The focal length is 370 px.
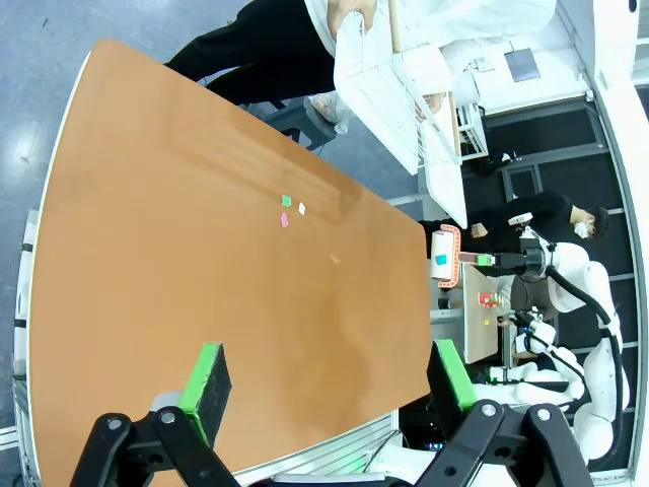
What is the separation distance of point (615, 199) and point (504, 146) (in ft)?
4.401

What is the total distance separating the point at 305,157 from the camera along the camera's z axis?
2.428ft

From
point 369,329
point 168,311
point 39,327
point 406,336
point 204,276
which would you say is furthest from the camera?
point 406,336

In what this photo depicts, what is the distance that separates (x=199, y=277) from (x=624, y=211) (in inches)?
147.92

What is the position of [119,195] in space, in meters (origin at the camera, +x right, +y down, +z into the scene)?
(-0.250, -0.065, 0.398)

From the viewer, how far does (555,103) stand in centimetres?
327.1

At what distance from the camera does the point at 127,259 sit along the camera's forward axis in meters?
0.398

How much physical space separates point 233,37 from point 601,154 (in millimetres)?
3654

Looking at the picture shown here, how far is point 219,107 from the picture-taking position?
555mm

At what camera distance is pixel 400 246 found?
3.593 ft

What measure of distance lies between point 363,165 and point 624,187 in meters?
2.578

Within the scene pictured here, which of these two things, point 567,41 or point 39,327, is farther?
point 567,41

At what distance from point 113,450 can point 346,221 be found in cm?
78.2

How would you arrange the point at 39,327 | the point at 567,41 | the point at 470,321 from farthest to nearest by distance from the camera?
1. the point at 567,41
2. the point at 470,321
3. the point at 39,327

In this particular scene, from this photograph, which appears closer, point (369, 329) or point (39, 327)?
point (39, 327)

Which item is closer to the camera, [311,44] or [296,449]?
[296,449]

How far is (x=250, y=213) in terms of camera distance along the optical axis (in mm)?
589

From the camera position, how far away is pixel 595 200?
9.407 feet

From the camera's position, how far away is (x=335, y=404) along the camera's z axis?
2.319 feet

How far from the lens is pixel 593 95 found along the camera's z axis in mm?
2930

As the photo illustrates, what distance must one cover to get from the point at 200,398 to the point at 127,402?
0.344 meters

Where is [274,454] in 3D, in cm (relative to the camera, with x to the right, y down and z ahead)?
(-8.3, 34.2, 54.6)

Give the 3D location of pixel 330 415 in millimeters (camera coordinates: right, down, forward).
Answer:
(12, 334, 688)
